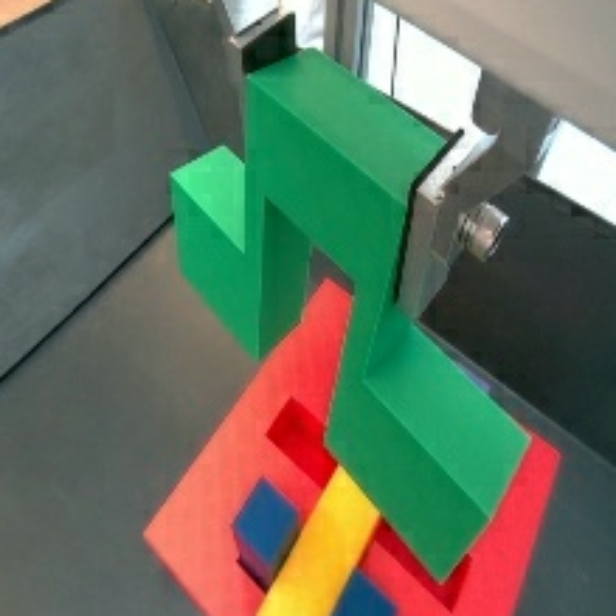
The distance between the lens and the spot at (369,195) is 12 cm.
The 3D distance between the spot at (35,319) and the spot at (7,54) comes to 20 cm.
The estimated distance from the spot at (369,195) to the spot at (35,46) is 49 cm.
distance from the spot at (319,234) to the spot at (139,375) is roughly 35 cm
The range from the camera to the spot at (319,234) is 14 cm.
